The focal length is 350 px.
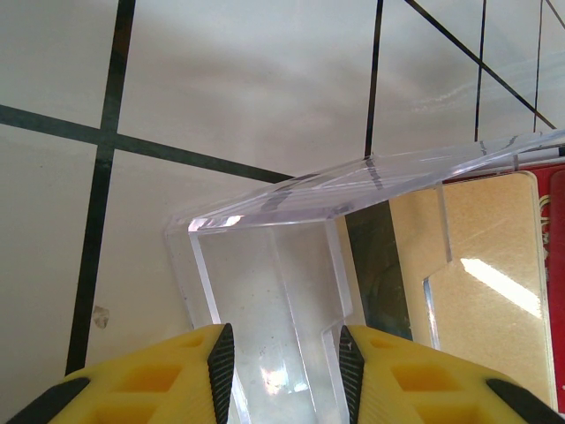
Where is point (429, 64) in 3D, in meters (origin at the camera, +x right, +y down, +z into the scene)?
(0.076, -0.077, 0.178)

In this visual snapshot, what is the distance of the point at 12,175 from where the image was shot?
0.075m

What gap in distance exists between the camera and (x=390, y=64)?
157 mm

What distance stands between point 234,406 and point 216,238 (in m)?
0.053

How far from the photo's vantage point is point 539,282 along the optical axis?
9.7cm

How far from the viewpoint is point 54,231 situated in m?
0.080

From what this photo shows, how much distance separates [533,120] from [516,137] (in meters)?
0.041

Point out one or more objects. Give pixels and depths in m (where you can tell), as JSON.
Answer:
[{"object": "clear tray", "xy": [266, 266]}, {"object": "yellow-tan credit cards", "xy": [494, 291], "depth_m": 0.097}]

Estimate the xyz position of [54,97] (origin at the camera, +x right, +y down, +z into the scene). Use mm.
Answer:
(-52, -27, 80)

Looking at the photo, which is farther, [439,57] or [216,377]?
[439,57]

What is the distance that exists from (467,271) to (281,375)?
68 mm

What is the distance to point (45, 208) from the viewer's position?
7.9 cm

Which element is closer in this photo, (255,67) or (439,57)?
(255,67)

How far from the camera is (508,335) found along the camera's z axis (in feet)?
0.318

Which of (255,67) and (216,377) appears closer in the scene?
(216,377)

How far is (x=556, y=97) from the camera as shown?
0.305 meters

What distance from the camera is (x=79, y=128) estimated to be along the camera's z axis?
0.272ft

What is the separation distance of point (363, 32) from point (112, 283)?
0.135 metres
